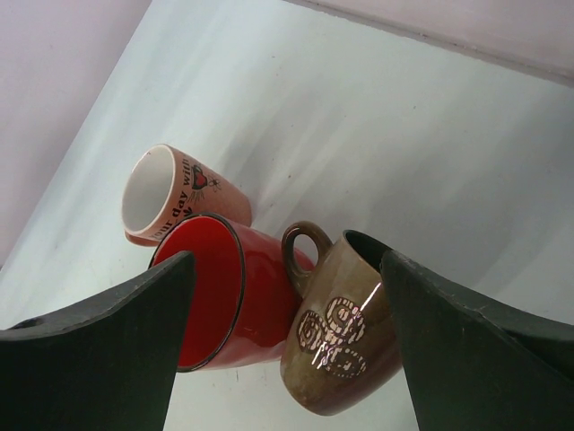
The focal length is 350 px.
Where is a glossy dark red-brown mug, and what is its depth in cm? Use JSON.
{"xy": [246, 304], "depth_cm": 17.3}
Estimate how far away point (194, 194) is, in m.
0.24
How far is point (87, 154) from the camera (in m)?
0.58
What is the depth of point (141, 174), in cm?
27.1
